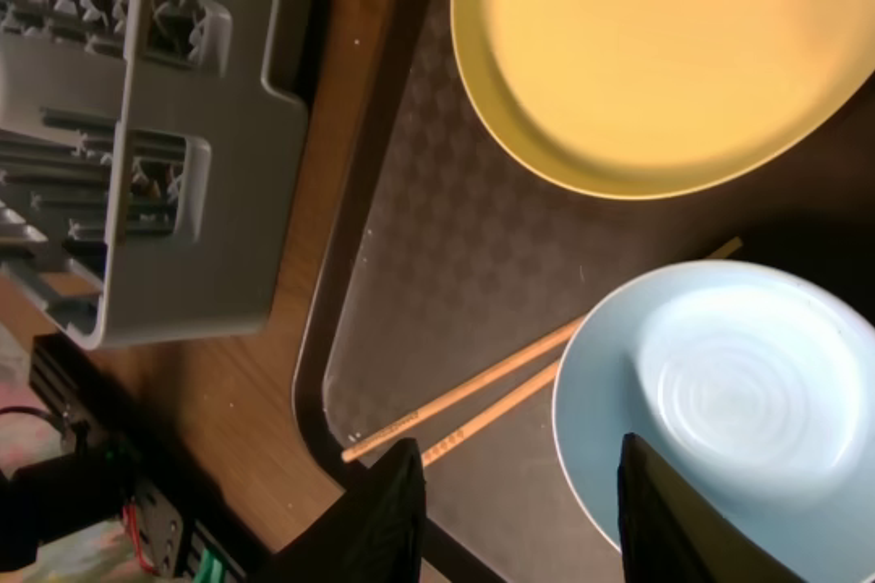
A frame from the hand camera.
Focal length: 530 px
Input: Work out whether, in its camera frame, the gripper shifts up or down to point straight at the yellow plate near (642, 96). Use a full sentence.
Output: As shown by the wrist cam, the gripper reaches the yellow plate in aim by moving up.
Input: Project the fingertip-to-white bowl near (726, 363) vector onto the approach axis: how long is it in cm? No need to be exact. Use a full sentence.
Output: The approach depth from the fingertips to the white bowl is about 11 centimeters.
Input: how far do the fingers have to go forward to get to the yellow plate
(in cm) No need to be exact. Use a full sentence.
Output: Along where the gripper points, the separation between its tips and the yellow plate is 17 centimeters.
Input: Measure the sideways offset of the brown tray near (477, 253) from the jaws. (in cm) No need to be exact. Use a full sentence.
Output: I need to move sideways to line up with the brown tray, and the move is 2 centimeters to the left.
Input: By how much, and which way, is the yellow plate off to the side of the gripper in cm? No need to be exact. Use a full sentence.
Output: Seen from the wrist camera, the yellow plate is offset from the fingertips by 6 centimeters to the right.
